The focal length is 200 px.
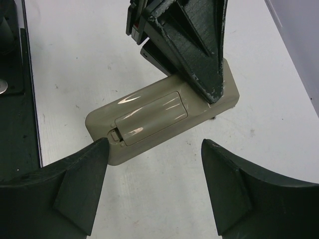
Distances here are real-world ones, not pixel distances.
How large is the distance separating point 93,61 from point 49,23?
0.379ft

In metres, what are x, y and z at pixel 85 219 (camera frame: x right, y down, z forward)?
(-0.038, 0.054, 0.103)

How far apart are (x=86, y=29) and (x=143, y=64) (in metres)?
0.14

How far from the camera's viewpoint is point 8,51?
337mm

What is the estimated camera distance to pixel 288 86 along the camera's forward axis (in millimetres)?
558

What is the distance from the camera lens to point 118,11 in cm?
45.1

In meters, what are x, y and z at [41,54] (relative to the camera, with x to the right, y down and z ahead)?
(-0.219, -0.121, 0.365)

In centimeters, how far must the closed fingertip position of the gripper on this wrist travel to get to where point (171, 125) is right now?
2.0

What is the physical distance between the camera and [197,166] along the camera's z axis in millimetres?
393

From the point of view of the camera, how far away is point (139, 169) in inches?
13.99

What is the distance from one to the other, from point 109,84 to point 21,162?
0.646 feet

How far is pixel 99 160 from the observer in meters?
0.13

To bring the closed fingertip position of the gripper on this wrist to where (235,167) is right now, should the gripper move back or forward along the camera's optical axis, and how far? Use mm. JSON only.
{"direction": "back", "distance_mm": 60}

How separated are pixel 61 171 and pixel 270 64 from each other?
632 mm

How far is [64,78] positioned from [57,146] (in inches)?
5.01

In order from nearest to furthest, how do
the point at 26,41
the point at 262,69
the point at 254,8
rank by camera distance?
the point at 26,41
the point at 262,69
the point at 254,8

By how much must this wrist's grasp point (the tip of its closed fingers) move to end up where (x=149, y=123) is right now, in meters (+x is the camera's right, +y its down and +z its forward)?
(-0.004, -0.015, 0.004)

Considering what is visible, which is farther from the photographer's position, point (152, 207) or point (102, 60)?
point (102, 60)

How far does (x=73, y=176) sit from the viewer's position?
0.09m

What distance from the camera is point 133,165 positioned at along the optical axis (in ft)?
1.16

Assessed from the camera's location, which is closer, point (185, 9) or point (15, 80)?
point (185, 9)

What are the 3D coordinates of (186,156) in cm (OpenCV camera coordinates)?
(5.6, 7.4, 39.2)

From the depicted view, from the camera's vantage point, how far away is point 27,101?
1.087 ft

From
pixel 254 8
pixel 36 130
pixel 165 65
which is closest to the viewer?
pixel 165 65

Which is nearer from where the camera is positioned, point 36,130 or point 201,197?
point 36,130

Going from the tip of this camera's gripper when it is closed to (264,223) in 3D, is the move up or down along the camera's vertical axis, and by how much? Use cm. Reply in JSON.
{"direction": "down", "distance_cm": 1.7}

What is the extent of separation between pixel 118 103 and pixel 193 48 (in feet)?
0.23
